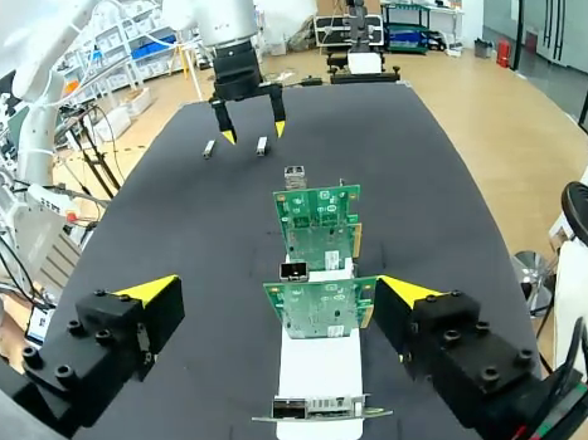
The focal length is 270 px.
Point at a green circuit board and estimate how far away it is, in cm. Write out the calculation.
Pixel: (320, 226)
Endpoints: (283, 232), (361, 226)
Size in the image = sqrt((361 - 283)^2 + (232 - 226)^2) = 78 px
Physical size: about 6.7 cm
Depth = focal length * physical size / size in the image = 270 * 6.7 / 78 = 23.2 cm
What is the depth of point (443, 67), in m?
2.707
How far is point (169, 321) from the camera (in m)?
0.086
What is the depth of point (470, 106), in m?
1.966
